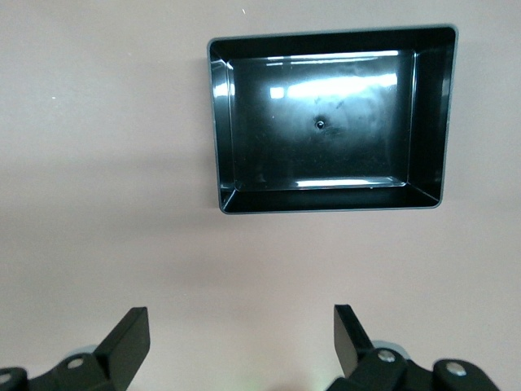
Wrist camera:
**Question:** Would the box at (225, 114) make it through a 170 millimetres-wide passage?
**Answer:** no

